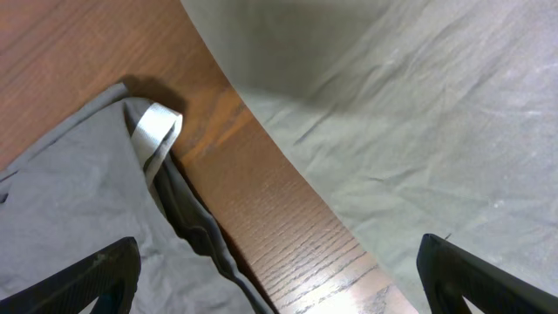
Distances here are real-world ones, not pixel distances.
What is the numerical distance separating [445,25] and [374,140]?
92 mm

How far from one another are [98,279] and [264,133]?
182mm

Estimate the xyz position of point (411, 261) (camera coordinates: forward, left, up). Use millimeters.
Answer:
(221, -107, -83)

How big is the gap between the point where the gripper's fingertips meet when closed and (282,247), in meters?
0.157

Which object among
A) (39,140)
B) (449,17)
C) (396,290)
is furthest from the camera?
(39,140)

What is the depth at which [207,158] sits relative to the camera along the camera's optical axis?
256 mm

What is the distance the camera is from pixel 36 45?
0.946 feet

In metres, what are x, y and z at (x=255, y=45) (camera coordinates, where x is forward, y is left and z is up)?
(0.242, 0.018, 0.094)

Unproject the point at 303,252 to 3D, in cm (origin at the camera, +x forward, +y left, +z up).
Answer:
(24.2, -2.3, -8.3)

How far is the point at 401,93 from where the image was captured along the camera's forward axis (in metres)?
0.210

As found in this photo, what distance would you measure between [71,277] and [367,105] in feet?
0.664

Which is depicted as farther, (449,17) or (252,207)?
(252,207)

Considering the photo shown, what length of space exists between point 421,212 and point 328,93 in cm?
11.7

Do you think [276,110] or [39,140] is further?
[39,140]

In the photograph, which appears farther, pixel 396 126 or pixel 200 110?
pixel 200 110

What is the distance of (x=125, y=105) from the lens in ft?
0.834

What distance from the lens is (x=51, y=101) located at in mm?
287

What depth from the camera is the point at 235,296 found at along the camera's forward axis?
25.4 centimetres

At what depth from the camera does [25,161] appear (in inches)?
11.49

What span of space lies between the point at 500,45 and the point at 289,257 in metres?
0.224

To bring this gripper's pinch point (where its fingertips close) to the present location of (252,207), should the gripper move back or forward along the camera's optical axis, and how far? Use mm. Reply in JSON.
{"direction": "forward", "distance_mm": 155}

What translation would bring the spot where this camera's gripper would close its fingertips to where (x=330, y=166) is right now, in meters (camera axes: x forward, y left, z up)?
(0.136, -0.044, 0.026)

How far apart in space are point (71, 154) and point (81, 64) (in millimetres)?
90

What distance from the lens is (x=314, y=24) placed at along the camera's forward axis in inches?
8.71

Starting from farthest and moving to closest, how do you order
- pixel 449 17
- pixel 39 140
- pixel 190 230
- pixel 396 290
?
pixel 39 140 > pixel 190 230 > pixel 396 290 > pixel 449 17

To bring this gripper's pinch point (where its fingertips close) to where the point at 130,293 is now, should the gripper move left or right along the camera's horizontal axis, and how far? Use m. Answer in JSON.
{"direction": "left", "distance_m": 0.048}

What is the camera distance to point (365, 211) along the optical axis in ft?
0.747
